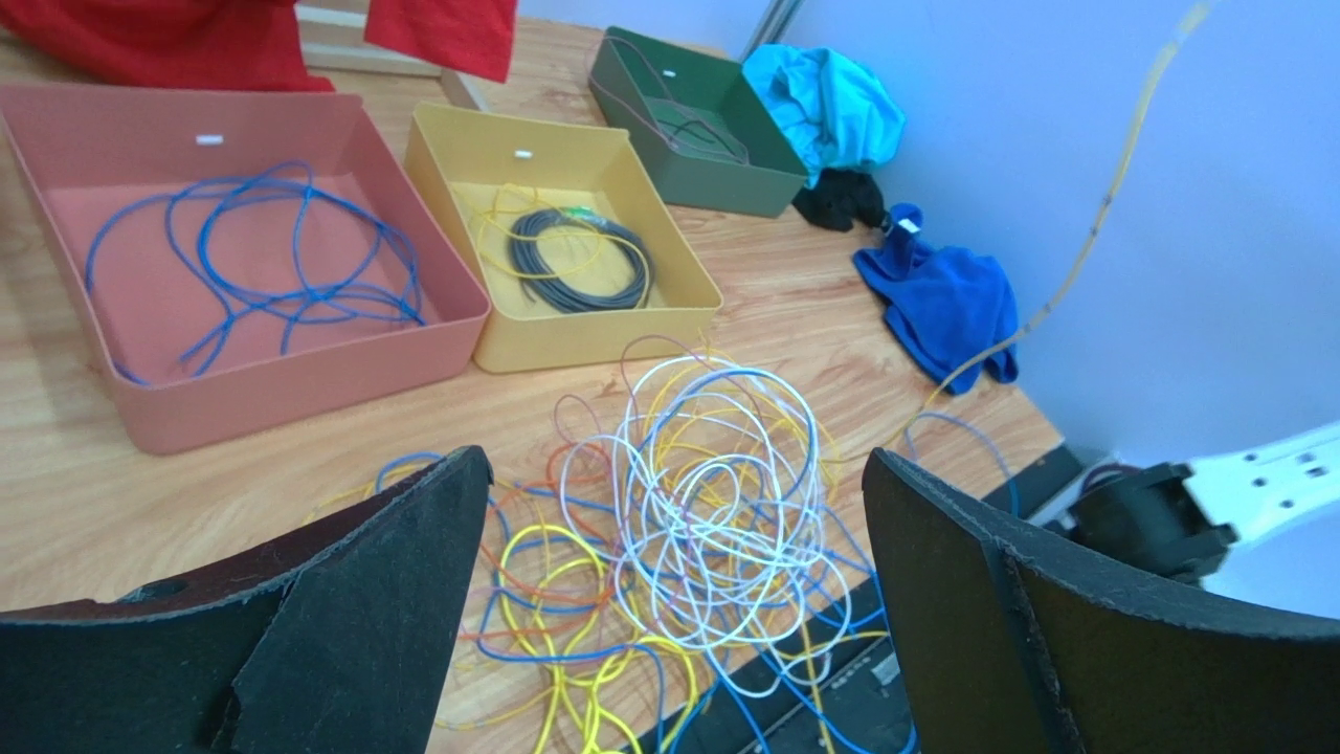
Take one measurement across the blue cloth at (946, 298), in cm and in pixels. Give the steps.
Physical size ≈ 18.6 cm
Endpoints: (891, 216), (981, 351)
Size in pixels = √((981 − 891)² + (351 − 216)²) = 162 px
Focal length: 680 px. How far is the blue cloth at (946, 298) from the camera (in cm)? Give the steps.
Distance = focal length × physical size ÷ size in pixels = 680 × 18.6 ÷ 162 = 78.1 cm
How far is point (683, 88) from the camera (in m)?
0.798
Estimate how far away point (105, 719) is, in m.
0.054
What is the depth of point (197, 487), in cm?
32.9
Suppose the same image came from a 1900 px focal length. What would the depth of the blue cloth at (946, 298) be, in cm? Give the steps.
Distance = focal length × physical size ÷ size in pixels = 1900 × 18.6 ÷ 162 = 218.1 cm
